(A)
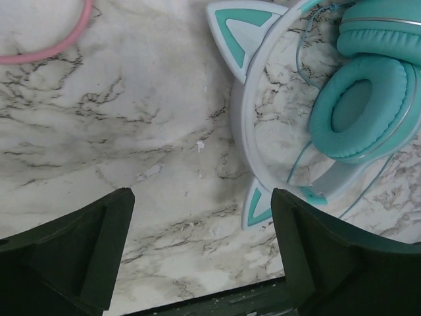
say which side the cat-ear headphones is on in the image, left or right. right
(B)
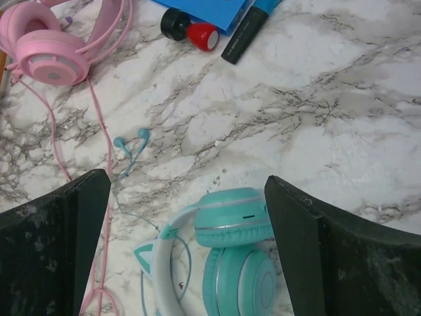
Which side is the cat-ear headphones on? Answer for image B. left
